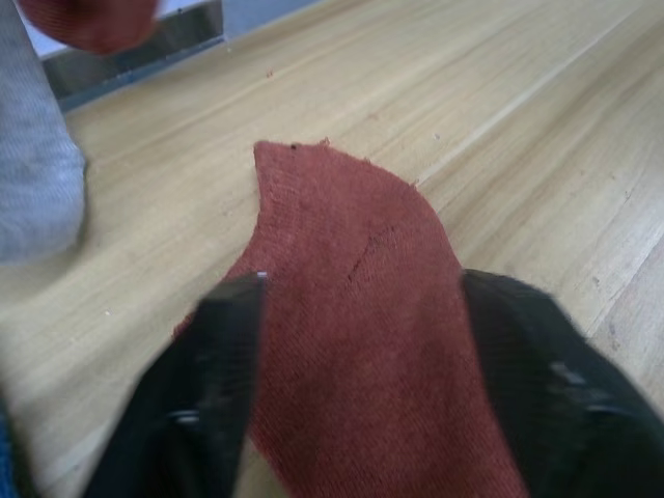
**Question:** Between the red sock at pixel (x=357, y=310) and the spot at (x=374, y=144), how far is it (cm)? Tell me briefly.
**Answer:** Estimated: 9.4 centimetres.

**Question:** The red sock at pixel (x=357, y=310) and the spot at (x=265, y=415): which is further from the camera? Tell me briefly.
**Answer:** My answer is the red sock at pixel (x=357, y=310).

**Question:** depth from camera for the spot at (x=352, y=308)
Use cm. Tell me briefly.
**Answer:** I'd estimate 11.8 centimetres.

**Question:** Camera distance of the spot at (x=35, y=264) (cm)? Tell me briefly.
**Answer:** Estimated at 13.4 centimetres.

